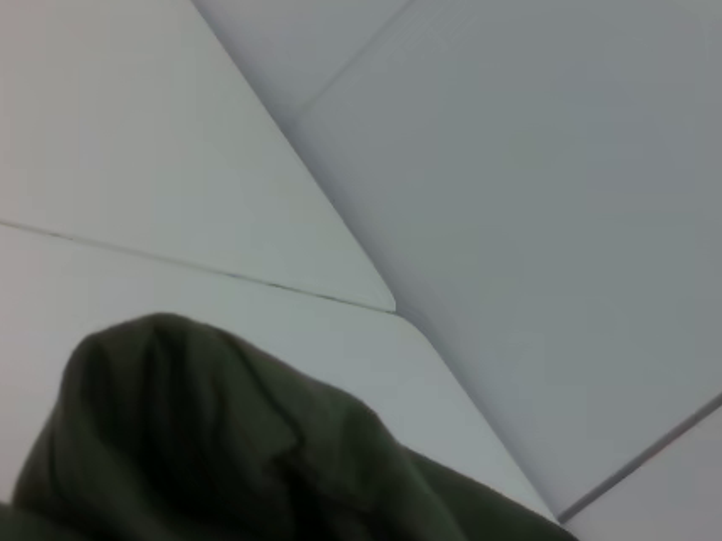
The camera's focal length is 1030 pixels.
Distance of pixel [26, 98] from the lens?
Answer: 53.3 cm
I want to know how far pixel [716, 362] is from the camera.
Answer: 67.7 cm
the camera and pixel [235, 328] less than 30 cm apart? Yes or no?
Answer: No
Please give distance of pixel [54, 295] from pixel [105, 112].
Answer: 20.4 cm
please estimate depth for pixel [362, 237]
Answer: 81.3 cm
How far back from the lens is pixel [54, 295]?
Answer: 42.4 cm
